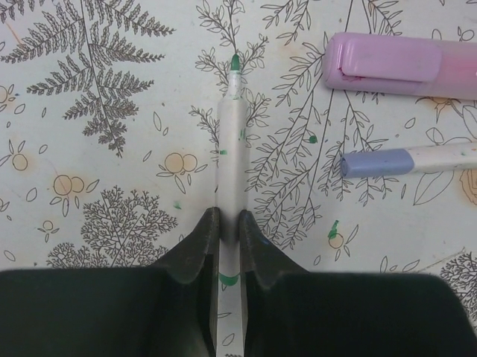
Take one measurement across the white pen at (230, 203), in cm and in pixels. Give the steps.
True size ≈ 11.5 cm
Endpoints: (229, 285), (233, 56)
Size in pixels = √((233 - 229)² + (285 - 56)²) = 229 px
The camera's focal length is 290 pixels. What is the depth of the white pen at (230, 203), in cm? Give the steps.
Distance = focal length · true size / size in pixels = 290 · 11.5 / 229 = 14.6 cm
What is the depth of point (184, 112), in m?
0.142
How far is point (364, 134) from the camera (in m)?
0.143
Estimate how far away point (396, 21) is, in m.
0.133
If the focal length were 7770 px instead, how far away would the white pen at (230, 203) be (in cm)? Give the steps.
Distance = focal length · true size / size in pixels = 7770 · 11.5 / 229 = 390.2 cm
